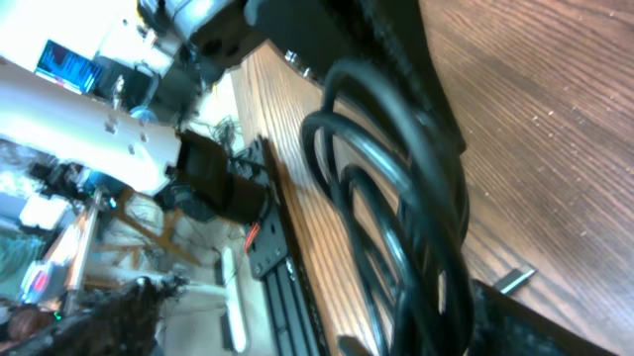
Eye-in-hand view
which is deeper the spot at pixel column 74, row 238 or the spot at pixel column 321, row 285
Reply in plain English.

Of the spot at pixel column 74, row 238 and the spot at pixel column 321, row 285, the one farther from the camera is the spot at pixel column 74, row 238.

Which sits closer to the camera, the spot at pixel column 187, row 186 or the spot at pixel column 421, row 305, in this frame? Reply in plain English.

Between the spot at pixel column 187, row 186 and the spot at pixel column 421, row 305, the one more in the foreground is the spot at pixel column 421, row 305.

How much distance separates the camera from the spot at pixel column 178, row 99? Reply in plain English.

The estimated depth of the spot at pixel column 178, row 99 from the camera is 361.5 cm.

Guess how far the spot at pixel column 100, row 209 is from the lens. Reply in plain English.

Along the camera's viewing axis, the spot at pixel column 100, row 209 is 146.2 cm out.

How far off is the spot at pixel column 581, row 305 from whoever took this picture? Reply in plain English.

From where the picture was taken, the spot at pixel column 581, row 305 is about 20.1 cm away.

